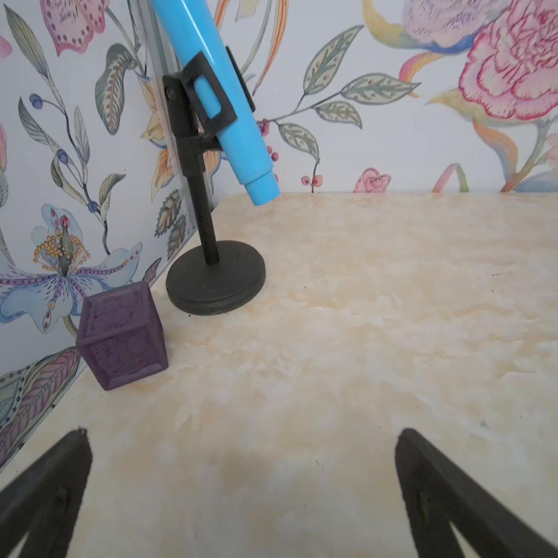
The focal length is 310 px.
The left-right offset of the block at (119, 342) with respect to the end effector is 97 mm to the left.
The fingertips would draw even with the block at (119, 342) after a forward move of 133 mm.
